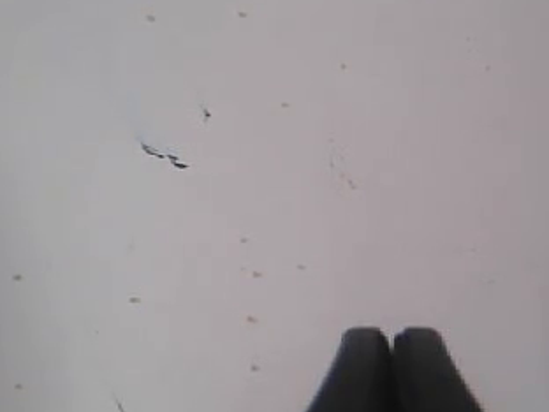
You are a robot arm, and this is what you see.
In this image, the depth of the spot at pixel <245, 74> is roughly 10 inches.
Looking through the camera, the spot at pixel <504, 307> is about 9 inches away.
The camera is separated from the spot at pixel <204, 398> by 9 inches.
As far as I can tell, the spot at pixel <161, 111> is 10 inches from the camera.
Measured from the camera, the spot at pixel <2, 344> is 10 inches away.
